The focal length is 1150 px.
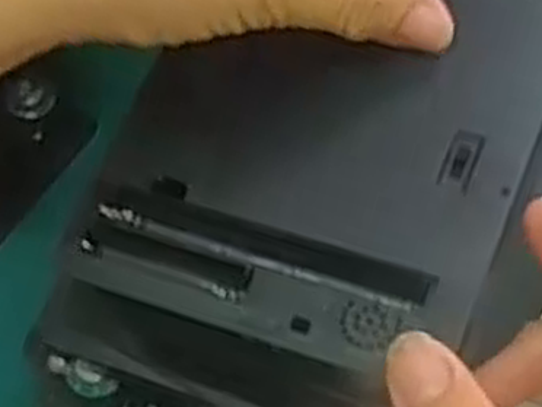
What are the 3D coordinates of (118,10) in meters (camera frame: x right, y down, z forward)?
(-0.037, -0.047, 0.286)

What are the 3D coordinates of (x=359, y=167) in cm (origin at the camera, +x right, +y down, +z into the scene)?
(2.4, -1.0, 31.9)

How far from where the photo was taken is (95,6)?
283mm

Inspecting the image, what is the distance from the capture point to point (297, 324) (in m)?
0.29

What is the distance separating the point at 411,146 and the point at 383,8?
0.126 feet

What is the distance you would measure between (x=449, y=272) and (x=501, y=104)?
55mm

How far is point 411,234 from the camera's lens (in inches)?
11.86

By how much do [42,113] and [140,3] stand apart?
0.646 feet

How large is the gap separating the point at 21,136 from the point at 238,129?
16.6 cm

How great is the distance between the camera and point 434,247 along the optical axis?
0.30 metres

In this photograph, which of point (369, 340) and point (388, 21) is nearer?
point (369, 340)

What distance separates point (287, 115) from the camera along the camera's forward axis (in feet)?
1.09

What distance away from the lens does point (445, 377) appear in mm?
262

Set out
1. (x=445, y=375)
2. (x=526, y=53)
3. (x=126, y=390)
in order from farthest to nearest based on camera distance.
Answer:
(x=126, y=390), (x=526, y=53), (x=445, y=375)

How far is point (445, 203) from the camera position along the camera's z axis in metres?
0.30

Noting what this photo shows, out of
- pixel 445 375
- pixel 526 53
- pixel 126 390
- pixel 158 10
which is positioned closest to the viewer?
pixel 445 375

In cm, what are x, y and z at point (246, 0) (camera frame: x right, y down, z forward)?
(-0.6, -5.2, 29.8)

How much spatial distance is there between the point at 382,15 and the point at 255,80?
0.05 meters

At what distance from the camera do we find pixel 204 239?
1.057 feet

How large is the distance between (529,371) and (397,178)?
63 mm

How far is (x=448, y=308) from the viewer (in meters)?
0.29

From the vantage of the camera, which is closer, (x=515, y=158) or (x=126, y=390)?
(x=515, y=158)
